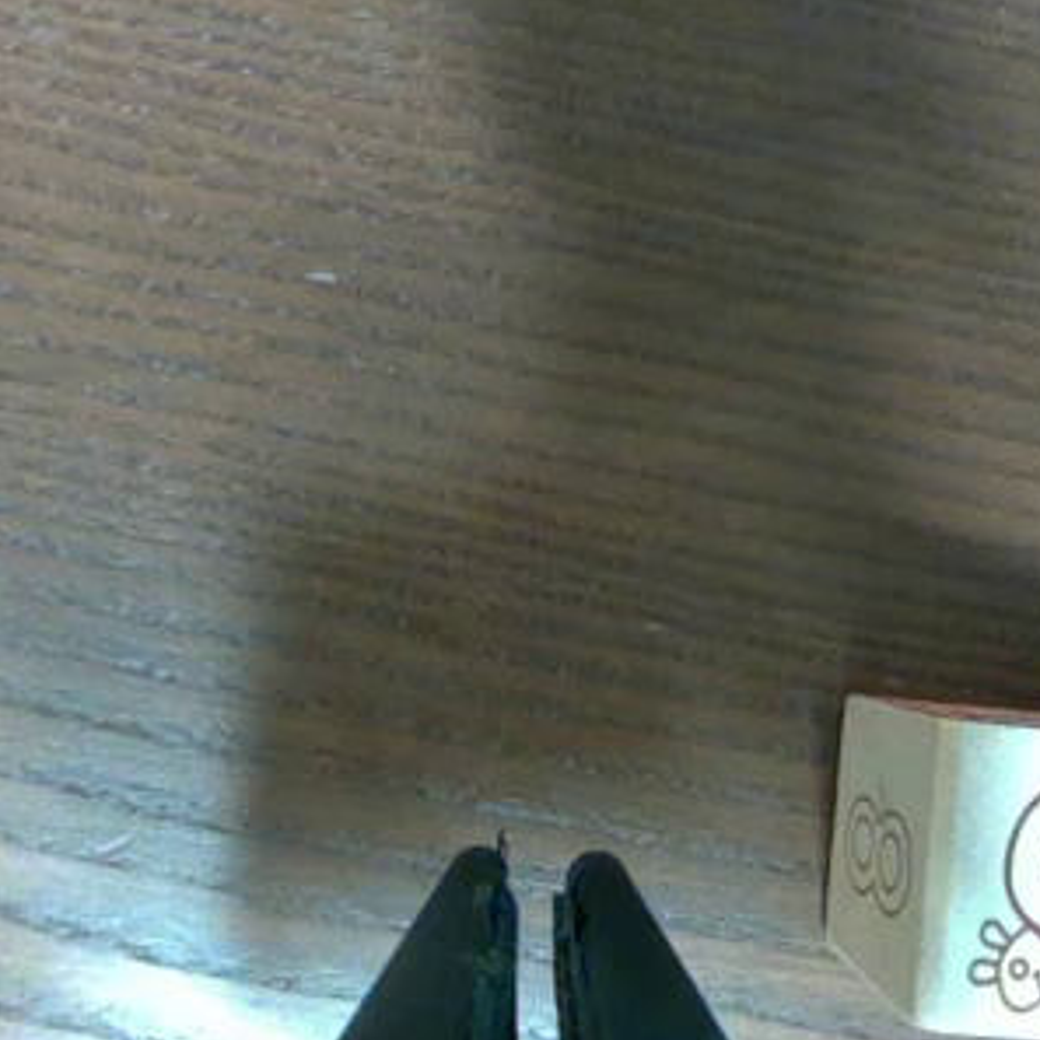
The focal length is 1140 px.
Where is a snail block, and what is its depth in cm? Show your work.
Pixel: (1013, 908)
Endpoints: (1008, 1034), (1037, 717)
Apparent size = √((1037 - 1008)² + (1034 - 717)²) = 318 px
Physical size ≈ 3.2 cm
Depth = focal length · physical size / apparent size = 1140 · 3.2 / 318 = 11.5 cm
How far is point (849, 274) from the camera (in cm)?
14.6
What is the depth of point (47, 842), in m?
0.131
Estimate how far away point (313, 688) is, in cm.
13.5
